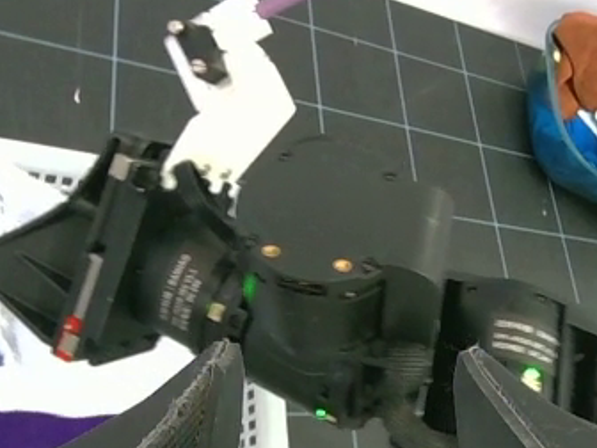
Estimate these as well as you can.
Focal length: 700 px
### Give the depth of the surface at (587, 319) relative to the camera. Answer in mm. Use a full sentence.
The z-distance from the camera to the surface at (587, 319) is 273 mm.

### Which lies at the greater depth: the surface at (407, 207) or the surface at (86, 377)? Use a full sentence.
In terms of distance to the camera, between the surface at (407, 207) and the surface at (86, 377) the larger belongs to the surface at (86, 377).

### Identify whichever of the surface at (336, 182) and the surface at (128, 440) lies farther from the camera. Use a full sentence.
Between the surface at (128, 440) and the surface at (336, 182), the one that lies farther from the camera is the surface at (336, 182).

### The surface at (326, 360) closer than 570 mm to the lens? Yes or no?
yes

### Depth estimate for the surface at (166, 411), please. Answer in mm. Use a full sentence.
The camera sees the surface at (166, 411) at a depth of 105 mm.

